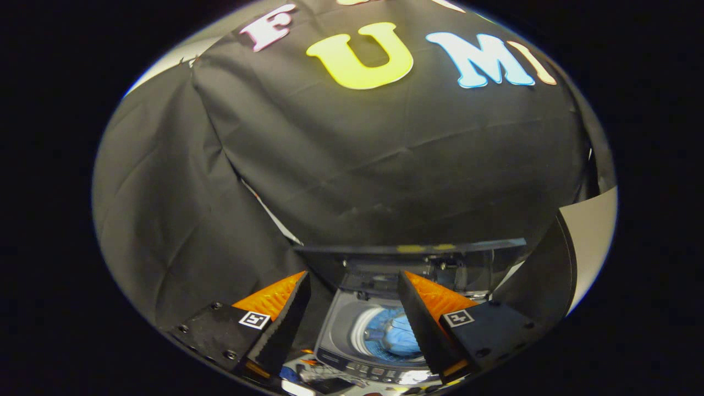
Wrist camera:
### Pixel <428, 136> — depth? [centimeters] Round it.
The depth is 55cm.

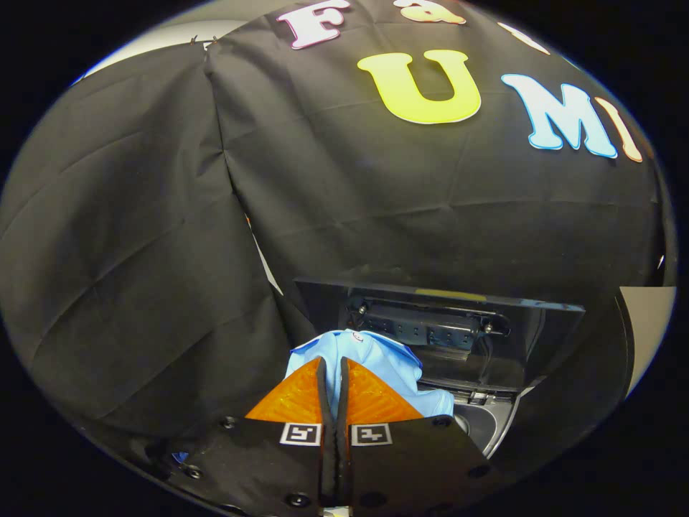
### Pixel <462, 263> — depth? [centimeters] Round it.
The depth is 67cm.

